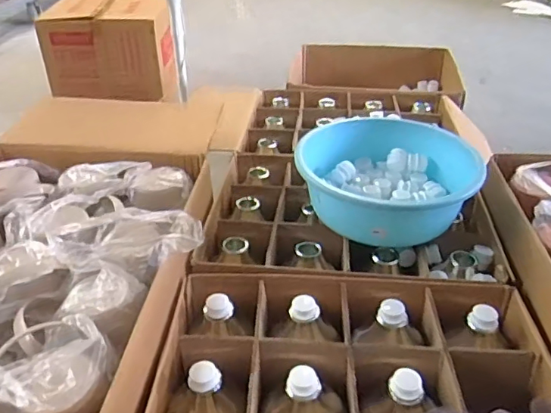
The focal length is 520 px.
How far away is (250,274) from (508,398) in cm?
47.9

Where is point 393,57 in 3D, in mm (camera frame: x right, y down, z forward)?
(471, -594, 2073)

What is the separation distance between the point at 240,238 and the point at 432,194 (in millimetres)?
424

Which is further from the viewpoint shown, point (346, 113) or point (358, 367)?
point (346, 113)

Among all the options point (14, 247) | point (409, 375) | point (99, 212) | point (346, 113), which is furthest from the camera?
point (346, 113)

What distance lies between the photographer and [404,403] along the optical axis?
2.404 ft

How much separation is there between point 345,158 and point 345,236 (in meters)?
0.23

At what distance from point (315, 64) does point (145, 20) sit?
0.72 meters

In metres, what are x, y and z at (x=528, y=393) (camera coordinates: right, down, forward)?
(0.401, 0.297, 0.826)

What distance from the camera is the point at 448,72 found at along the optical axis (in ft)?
6.57

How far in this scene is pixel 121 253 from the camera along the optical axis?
0.86 m

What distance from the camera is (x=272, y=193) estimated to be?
1217mm

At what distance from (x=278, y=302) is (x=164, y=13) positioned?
1.70 metres

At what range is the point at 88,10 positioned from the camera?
2.34 m

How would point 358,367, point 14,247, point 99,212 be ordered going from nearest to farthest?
point 358,367 → point 14,247 → point 99,212

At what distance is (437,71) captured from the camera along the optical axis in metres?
2.04

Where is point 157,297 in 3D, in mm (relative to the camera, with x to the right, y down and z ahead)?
(-189, 147, 840)

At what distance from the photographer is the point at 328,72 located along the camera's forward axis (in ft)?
7.08

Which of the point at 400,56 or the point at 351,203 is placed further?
the point at 400,56

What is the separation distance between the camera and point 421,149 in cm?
117.0

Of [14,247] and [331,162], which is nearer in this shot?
[14,247]

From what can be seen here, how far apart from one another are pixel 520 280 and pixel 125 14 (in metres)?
1.94

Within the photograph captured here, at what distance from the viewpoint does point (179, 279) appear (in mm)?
933
